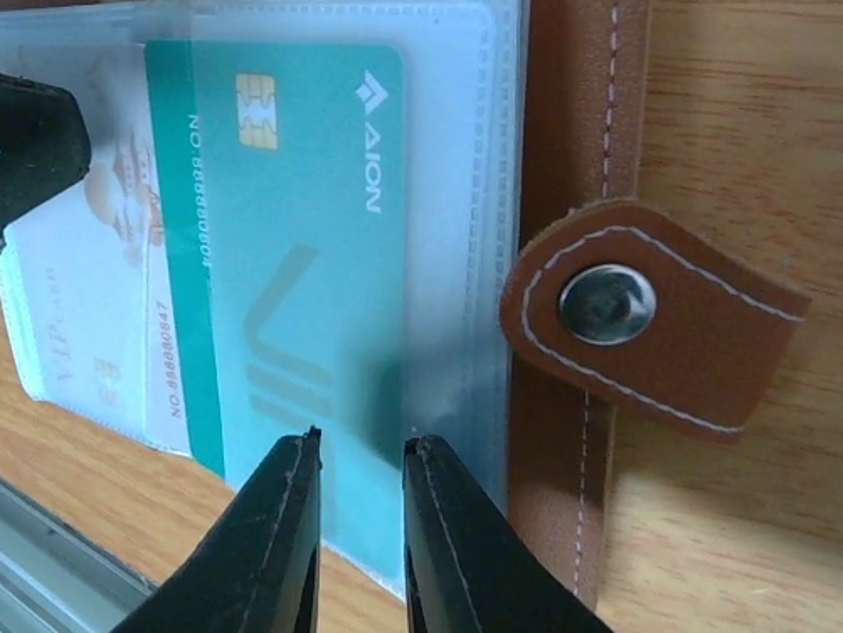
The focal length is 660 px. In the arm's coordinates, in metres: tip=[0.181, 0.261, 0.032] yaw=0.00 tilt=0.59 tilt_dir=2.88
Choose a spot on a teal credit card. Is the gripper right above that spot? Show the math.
Teal credit card: at (288, 132)
Where the gripper would land: (384, 448)
Error right in the picture ≈ -0.017 m
Error up in the picture ≈ 0.047 m
Picture right, in the arm's axes = (cos(yaw), sin(yaw)) = (cos(0.00), sin(0.00)) = (1.000, 0.000)
Picture up, in the arm's axes = (-sin(yaw), cos(yaw)) = (0.000, 1.000)
Move = error right × picture right + error up × picture up = -0.017 × (1.000, 0.000) + 0.047 × (0.000, 1.000) = (-0.017, 0.047) m
Target = tip + move = (0.181, 0.261) + (-0.017, 0.047) = (0.164, 0.308) m
Length of the move = √((-0.017)² + 0.047²) = 0.050 m
Lined up (within 0.02 m)? 0.050 ≥ 0.02, so no
